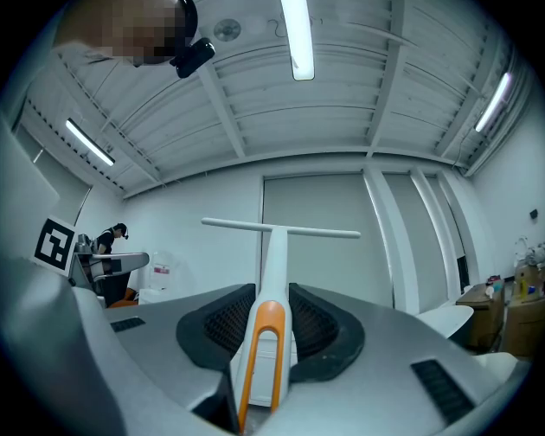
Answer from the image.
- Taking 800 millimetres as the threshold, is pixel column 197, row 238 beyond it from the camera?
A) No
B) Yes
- B)
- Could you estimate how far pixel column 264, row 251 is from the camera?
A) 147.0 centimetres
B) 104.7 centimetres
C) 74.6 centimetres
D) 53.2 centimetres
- A)
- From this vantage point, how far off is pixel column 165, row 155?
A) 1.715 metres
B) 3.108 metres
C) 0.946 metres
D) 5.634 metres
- A)
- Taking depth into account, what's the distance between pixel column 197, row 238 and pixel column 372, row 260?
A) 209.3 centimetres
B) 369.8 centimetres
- A)
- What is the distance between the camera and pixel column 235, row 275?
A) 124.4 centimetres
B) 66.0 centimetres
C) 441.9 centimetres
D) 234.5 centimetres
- A)
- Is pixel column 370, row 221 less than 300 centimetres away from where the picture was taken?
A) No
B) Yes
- B)
